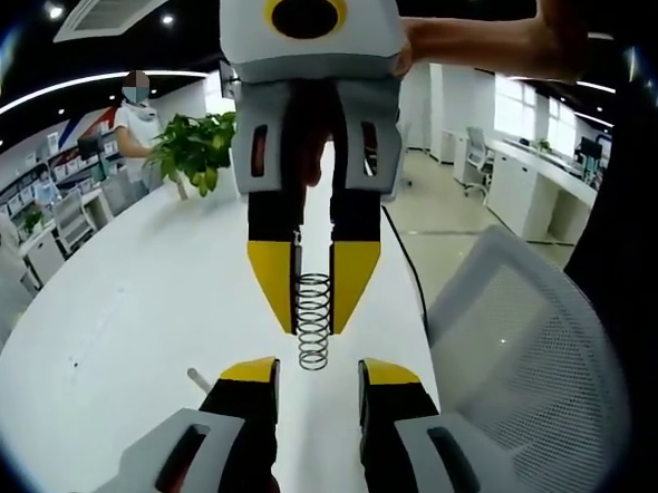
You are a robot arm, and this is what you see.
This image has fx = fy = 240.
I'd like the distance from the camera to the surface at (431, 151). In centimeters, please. 456.2 cm
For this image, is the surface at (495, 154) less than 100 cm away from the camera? no
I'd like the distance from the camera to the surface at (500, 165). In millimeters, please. 1941 mm
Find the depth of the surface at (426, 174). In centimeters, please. 354.2 cm
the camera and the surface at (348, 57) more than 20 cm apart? no
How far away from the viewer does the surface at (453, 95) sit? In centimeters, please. 338.0 cm
